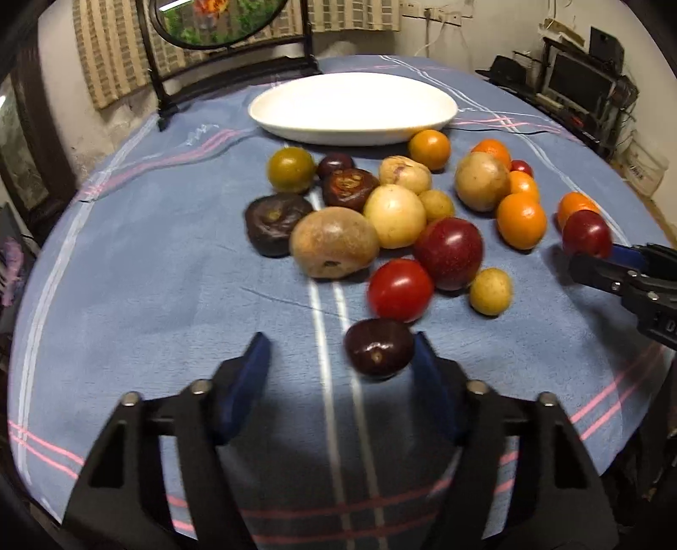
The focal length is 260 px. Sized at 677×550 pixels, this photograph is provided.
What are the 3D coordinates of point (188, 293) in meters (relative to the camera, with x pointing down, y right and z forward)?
(0.016, -0.096, 0.146)

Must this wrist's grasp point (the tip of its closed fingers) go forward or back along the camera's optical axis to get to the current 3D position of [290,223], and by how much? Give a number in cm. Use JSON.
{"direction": "forward", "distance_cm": 2.2}

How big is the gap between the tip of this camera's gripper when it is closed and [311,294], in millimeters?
28

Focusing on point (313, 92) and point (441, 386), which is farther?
point (313, 92)

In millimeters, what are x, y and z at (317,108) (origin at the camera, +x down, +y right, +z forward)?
(-216, -29, 304)

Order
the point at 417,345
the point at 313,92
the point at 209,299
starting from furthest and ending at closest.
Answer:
the point at 313,92 → the point at 209,299 → the point at 417,345

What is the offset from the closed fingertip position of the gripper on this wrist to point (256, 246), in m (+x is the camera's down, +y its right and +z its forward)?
(-0.048, -0.051, 0.027)

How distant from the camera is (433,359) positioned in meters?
0.09

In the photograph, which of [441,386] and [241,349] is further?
[241,349]

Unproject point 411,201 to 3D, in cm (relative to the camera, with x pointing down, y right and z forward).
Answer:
(-3.7, 4.1, 13.9)

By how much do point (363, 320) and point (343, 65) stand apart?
64.0 centimetres

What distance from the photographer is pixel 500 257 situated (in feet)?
0.49

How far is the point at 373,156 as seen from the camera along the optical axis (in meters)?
0.23

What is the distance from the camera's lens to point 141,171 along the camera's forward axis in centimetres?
25.5

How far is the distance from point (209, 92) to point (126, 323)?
52.6 cm

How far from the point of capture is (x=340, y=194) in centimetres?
16.5

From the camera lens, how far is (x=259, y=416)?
0.10 m

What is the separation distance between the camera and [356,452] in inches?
3.56

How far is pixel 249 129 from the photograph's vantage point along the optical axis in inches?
11.37

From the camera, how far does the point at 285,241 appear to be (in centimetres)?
15.2

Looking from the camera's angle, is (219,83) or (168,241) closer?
(168,241)

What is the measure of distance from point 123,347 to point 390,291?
171 mm

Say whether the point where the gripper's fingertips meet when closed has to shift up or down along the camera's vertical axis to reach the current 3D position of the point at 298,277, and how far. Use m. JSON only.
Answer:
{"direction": "up", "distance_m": 0.029}

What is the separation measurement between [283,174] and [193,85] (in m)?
0.48

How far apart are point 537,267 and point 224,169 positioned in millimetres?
286

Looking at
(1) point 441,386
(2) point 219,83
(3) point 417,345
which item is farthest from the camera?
(2) point 219,83

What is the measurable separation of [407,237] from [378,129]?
0.12 m
